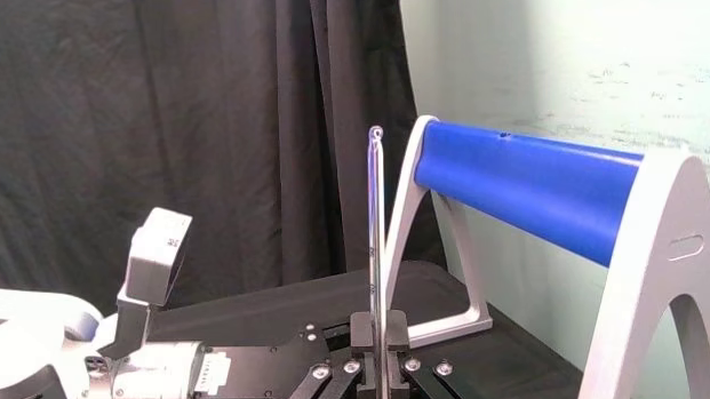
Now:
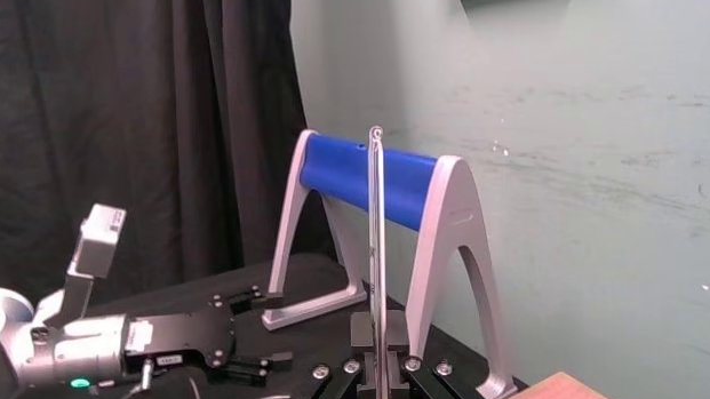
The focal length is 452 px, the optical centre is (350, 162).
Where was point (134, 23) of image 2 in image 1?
[238, 8]
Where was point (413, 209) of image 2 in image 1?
[594, 230]
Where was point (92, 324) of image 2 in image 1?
[160, 351]
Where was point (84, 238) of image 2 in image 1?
[132, 256]
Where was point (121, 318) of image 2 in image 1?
[194, 346]
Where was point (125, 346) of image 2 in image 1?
[195, 387]
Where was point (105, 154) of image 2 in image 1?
[210, 144]
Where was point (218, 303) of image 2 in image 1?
[312, 336]
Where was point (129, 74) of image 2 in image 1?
[233, 62]
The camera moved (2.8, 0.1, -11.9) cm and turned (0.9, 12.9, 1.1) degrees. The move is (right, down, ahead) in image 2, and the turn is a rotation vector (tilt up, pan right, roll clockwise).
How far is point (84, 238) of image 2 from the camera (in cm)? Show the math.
Match in image 1: (132, 256)
Lens distortion: small
Without the rotation = (132, 256) rotated by (-0.9, -12.9, -1.1) degrees = (-10, 284)
Parallax in x = -10 - 84 = -94 px
Pixels from centre = -10 - 350 = -360 px
Depth = (focal length · move right - pixels from centre · move ahead) / parallax = (452 · 2.8 - (-360) · (-11.9)) / (-94) = (1265.6 - 4284) / (-94) = -3018.4 / (-94) = 32.1 cm
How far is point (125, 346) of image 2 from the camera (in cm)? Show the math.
Match in image 1: (195, 387)
Lens distortion: small
Without the rotation = (195, 387) rotated by (-0.9, -12.9, -1.1) degrees = (73, 426)
Parallax in y = 426 - 346 = 80 px
Pixels from centre = 426 - 162 = 264 px
Depth = (focal length · move down - pixels from centre · move ahead) / parallax = (452 · 0.1 - 264 · (-11.9)) / 80 = (45.2 - (-3141.6)) / 80 = 3186.8 / 80 = 39.8 cm
